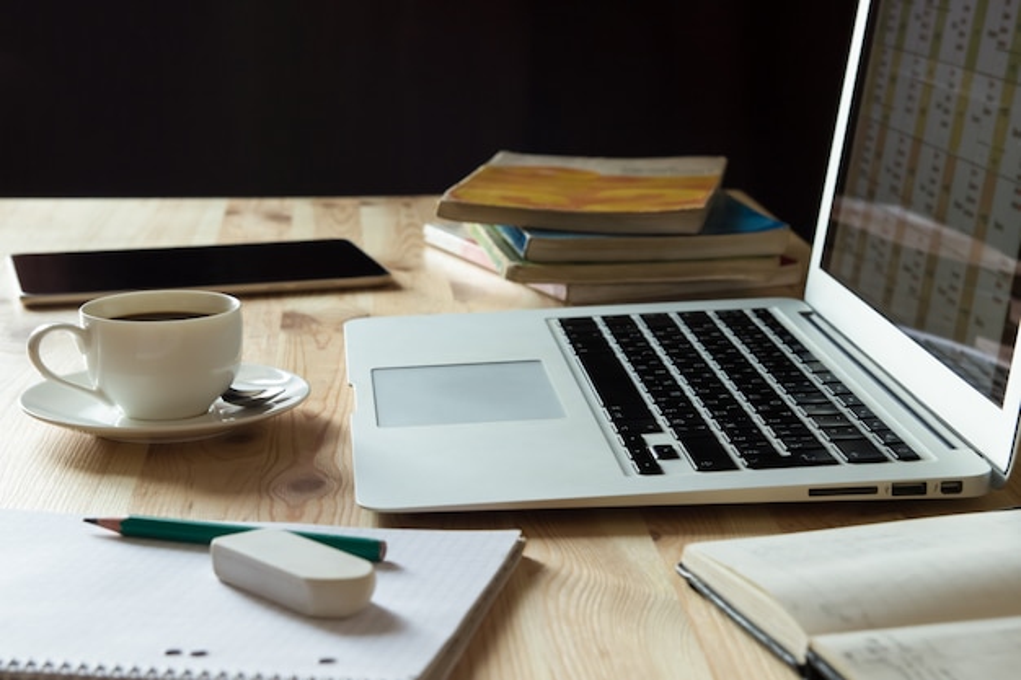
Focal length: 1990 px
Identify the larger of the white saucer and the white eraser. That would be the white saucer.
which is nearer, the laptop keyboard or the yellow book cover The laptop keyboard, it seems.
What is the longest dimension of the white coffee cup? I'd guess 8.8 cm.
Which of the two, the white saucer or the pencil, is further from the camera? It would be the white saucer.
